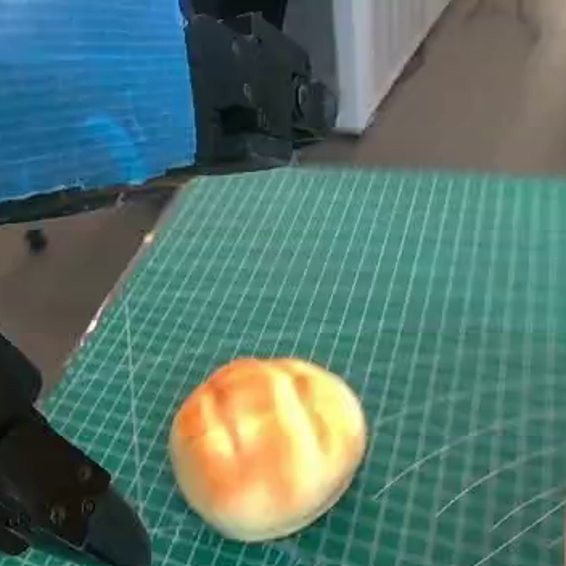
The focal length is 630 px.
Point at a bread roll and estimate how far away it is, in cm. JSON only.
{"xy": [267, 438], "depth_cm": 23.4}
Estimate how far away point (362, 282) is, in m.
0.347
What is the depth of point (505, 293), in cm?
32.2
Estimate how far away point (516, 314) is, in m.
0.311
